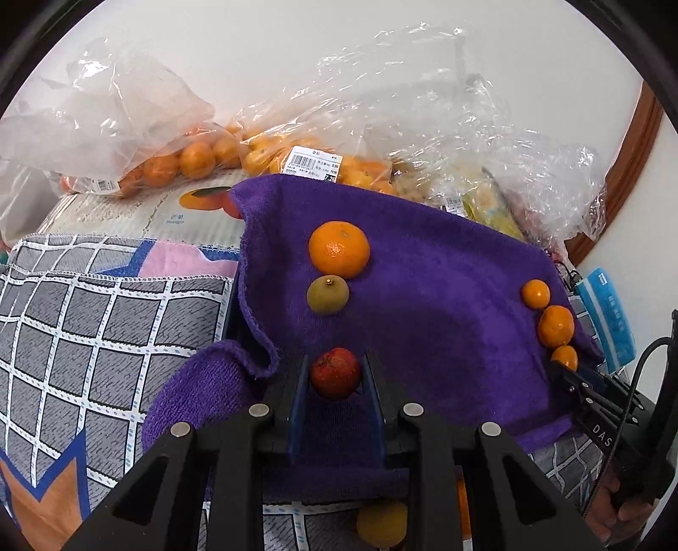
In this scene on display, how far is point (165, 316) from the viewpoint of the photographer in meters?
0.130

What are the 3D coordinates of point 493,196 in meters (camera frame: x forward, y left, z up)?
(0.255, -0.190, 0.118)

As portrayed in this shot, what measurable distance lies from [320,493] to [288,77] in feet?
1.113

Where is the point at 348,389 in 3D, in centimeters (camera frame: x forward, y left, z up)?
(10.3, -0.6, -3.9)

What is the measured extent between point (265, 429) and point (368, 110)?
284mm

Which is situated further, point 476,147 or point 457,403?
point 476,147

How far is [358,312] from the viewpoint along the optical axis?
166 mm

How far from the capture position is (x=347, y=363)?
0.346ft

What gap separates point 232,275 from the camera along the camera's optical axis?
16.2cm

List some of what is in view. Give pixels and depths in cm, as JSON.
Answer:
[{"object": "purple towel", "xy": [445, 297], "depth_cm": 19.7}, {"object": "orange", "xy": [339, 248], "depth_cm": 16.2}, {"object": "small red fruit", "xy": [335, 373], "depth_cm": 10.2}, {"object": "greenish fruit", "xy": [327, 295], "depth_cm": 14.5}]

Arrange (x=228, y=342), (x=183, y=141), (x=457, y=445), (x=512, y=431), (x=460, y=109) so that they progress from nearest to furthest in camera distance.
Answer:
(x=457, y=445) → (x=228, y=342) → (x=512, y=431) → (x=183, y=141) → (x=460, y=109)

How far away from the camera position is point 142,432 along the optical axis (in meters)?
0.070

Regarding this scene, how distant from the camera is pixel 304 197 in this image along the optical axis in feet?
0.625

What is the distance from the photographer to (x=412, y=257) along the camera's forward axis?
21.5 centimetres

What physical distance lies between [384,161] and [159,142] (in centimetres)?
22.3

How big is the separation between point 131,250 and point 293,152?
173mm

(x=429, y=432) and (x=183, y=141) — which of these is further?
(x=183, y=141)

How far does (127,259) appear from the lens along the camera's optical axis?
144 millimetres
